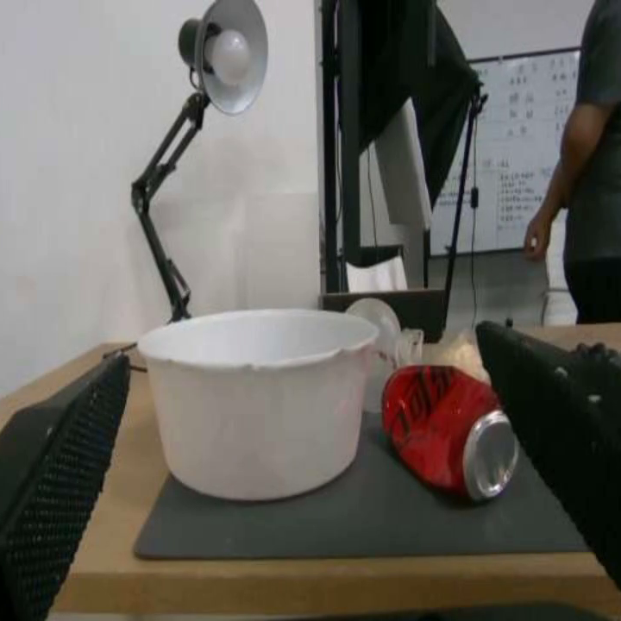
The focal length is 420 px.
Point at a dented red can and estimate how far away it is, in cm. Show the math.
Position in the image: (447, 425)
Endpoints: (383, 406), (518, 453)
Size in the image = √((518 - 383)² + (453 - 406)²) = 143 px
True size ≈ 12.1 cm
Depth = focal length × true size / size in the image = 420 × 12.1 / 143 = 35.5 cm
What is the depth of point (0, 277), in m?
0.93
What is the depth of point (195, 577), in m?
0.26
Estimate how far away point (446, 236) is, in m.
2.58
